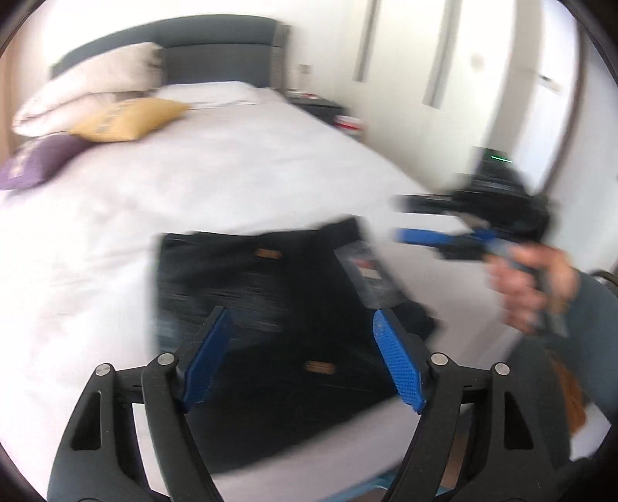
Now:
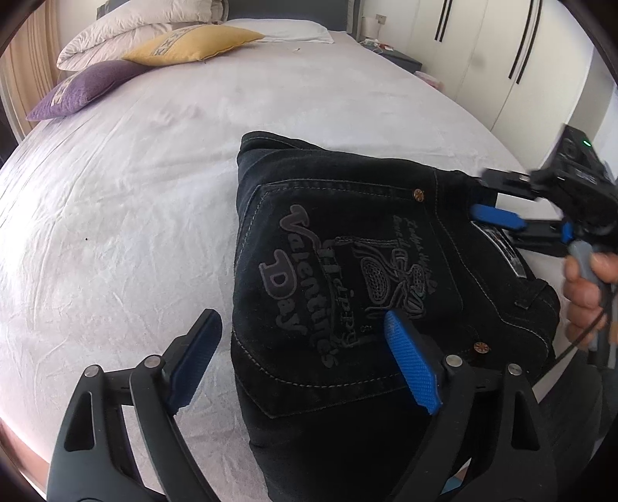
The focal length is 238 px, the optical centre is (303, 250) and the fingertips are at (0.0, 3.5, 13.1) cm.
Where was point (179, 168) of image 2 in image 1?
[118, 258]
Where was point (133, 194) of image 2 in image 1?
[84, 282]
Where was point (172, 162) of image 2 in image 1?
[113, 253]
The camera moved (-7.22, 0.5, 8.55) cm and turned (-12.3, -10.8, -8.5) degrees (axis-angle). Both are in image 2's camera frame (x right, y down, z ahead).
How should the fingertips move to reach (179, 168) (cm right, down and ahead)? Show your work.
Match in image 1: (118, 258)
Lens distortion: too large to triangulate
Depth ≈ 24.9 cm
Right of the camera ≈ -15.2 cm
Down from the camera ≈ -10.0 cm
Offset = (right, down, depth) - fingertips = (-15.2, -10.0, 24.9) - (0.0, 3.5, 13.1) = (-15.2, -13.5, 11.8) cm
Between the fingers? no
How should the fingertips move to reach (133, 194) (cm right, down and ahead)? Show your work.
Match in image 1: (84, 282)
Lens distortion: too large to triangulate
Depth ≈ 21.8 cm
Right of the camera ≈ -19.6 cm
Down from the camera ≈ -6.4 cm
Offset = (right, down, depth) - fingertips = (-19.6, -6.4, 21.8) - (0.0, 3.5, 13.1) = (-19.6, -9.9, 8.7) cm
Between the fingers? no
